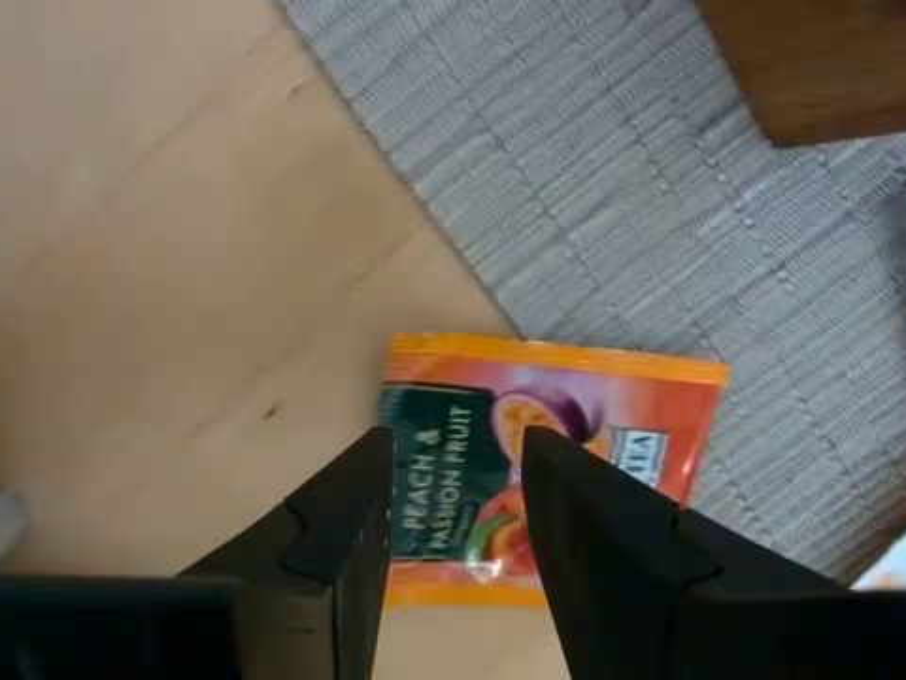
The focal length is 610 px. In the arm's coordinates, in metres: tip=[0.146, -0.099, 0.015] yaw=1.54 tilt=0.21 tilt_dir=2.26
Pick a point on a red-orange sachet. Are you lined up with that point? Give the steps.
Red-orange sachet: pixel (503, 493)
Going straight down, the gripper lands at: (415, 416)
Gap right in the picture ≈ 0.020 m
Gap up in the picture ≈ -0.019 m
Picture right, in the arm's axes = (cos(yaw), sin(yaw)) = (cos(1.54), sin(1.54)) = (0.031, 1.000)
Picture up, in the arm's axes = (-sin(yaw), cos(yaw)) = (-1.000, 0.031)
Move = gap right × picture right + gap up × picture up = 0.020 × (0.031, 1.000) + (-0.019) × (-1.000, 0.031) = (0.020, 0.019) m
Goal = tip + move = (0.146, -0.099) + (0.020, 0.019) = (0.166, -0.080) m
Length of the move = √(0.020² + 0.019²) = 0.028 m
Lined up (within 0.02 m)? 0.028 ≥ 0.02, so no
